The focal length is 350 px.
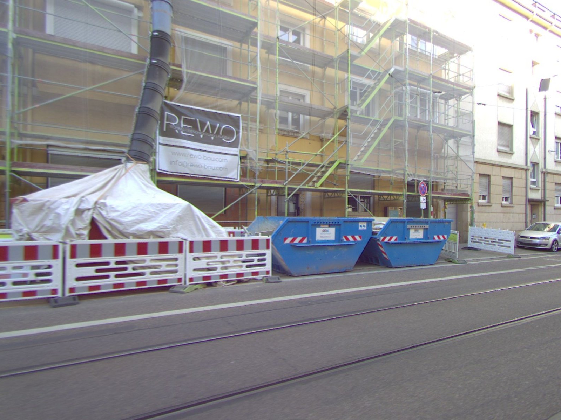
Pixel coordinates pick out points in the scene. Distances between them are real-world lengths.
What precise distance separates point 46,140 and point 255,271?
703 centimetres

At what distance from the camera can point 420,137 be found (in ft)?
53.1

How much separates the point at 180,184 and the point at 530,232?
16585 millimetres

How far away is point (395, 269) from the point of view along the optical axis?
976 centimetres

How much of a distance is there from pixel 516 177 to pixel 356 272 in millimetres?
18515

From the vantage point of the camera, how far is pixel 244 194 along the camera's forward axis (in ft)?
42.2

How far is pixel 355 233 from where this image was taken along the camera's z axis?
398 inches

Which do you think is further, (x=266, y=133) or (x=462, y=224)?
(x=462, y=224)

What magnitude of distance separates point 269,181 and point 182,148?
2.90 m

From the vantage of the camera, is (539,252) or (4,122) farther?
(539,252)

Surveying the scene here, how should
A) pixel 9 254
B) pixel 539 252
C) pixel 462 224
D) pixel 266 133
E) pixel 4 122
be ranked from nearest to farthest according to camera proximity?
pixel 9 254
pixel 4 122
pixel 266 133
pixel 539 252
pixel 462 224

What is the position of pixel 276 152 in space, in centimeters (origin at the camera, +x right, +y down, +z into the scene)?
(-13, -216, 1358)

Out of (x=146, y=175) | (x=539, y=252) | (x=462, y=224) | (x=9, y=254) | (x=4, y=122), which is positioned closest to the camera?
(x=9, y=254)

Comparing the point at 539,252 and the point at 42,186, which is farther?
the point at 539,252

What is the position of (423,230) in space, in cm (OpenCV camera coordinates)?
(481, 66, 1142)

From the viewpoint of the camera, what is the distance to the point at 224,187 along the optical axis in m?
12.5

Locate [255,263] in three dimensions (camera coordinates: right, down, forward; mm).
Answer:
(-752, 1575, 10674)

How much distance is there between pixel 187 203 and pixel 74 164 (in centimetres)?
340

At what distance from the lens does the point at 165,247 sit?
285 inches

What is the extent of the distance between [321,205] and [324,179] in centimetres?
116

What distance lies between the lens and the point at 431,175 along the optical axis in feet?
57.6

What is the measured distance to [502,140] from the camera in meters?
21.4

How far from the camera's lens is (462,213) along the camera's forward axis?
19276 mm
